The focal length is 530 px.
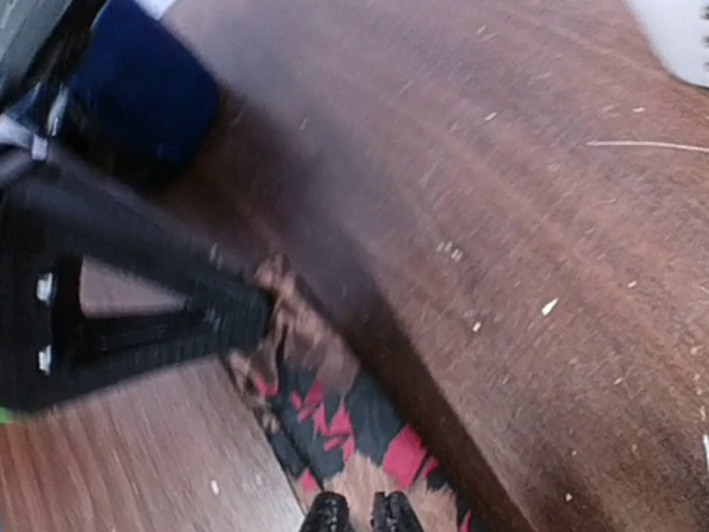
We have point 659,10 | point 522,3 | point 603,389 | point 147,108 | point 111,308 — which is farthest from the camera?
point 111,308

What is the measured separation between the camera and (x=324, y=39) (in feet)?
0.78

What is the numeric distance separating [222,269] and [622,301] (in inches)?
4.40

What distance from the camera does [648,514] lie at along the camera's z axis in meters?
0.11

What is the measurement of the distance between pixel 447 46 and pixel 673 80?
9.0 cm

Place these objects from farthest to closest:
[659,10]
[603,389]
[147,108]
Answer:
1. [147,108]
2. [603,389]
3. [659,10]

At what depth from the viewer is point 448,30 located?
19.9cm

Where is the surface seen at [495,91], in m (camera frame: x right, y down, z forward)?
(0.050, -0.061, 0.176)

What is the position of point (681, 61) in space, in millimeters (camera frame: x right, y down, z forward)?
(93, -56, 122)

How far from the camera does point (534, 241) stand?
5.90 inches

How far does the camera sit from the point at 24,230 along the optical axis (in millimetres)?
110

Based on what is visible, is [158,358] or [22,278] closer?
[22,278]

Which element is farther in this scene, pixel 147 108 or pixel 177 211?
pixel 177 211

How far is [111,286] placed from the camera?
24.8 centimetres

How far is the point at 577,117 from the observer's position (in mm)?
156

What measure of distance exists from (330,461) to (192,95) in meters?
0.18

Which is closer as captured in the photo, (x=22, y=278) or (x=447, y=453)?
(x=22, y=278)

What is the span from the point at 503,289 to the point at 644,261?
4.1cm

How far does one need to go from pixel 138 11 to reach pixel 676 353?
0.24 meters

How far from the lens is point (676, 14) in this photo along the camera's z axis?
10.1 centimetres

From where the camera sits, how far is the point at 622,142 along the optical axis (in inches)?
5.71

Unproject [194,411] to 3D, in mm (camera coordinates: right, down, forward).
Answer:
(-60, 56, 191)

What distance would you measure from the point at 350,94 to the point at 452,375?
0.13 metres
